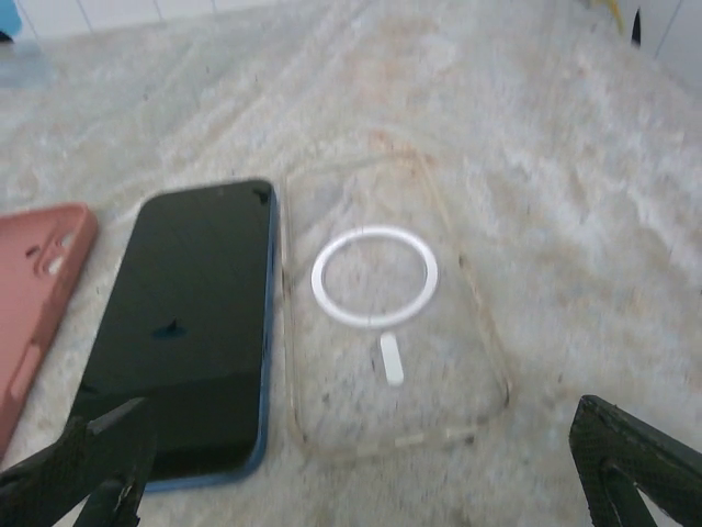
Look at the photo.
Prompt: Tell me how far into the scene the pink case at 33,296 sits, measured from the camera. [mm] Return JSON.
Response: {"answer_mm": 197}

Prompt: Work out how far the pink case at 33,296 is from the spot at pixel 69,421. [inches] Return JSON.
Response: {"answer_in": 3.1}

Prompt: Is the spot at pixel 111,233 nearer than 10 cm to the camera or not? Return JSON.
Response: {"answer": false}

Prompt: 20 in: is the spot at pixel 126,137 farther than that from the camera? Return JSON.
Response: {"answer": false}

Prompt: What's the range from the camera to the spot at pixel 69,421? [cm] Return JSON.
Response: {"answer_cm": 14.9}

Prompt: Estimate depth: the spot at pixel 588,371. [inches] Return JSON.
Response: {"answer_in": 5.9}

